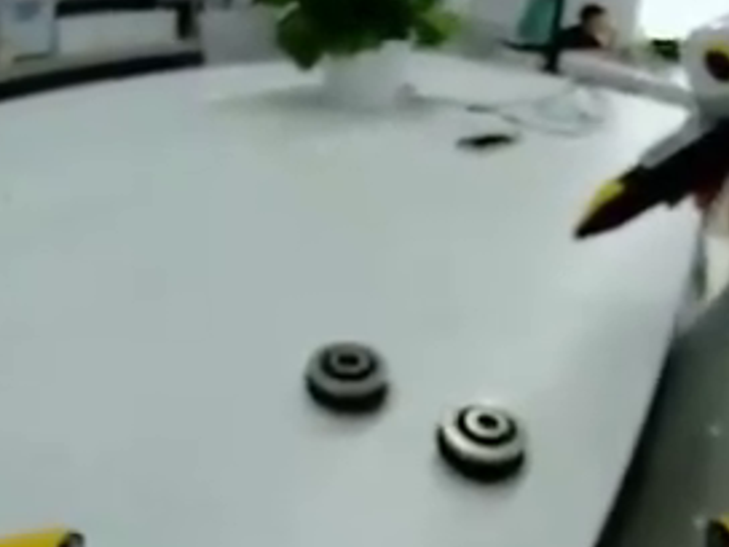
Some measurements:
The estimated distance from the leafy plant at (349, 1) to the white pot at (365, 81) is 149 millimetres.
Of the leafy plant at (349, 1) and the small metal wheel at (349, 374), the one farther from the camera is the leafy plant.
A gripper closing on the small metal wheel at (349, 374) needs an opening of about 41 millimetres.
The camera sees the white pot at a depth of 950 millimetres.
